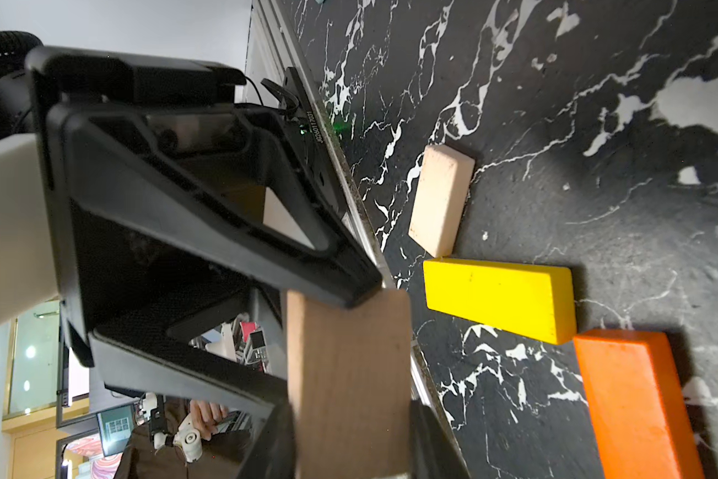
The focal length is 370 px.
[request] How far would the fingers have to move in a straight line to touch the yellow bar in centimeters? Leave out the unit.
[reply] 11.4
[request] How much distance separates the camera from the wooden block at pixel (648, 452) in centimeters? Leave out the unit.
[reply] 13.3
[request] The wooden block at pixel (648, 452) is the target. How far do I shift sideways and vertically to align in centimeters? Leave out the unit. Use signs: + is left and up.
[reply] [-10.5, -4.4]
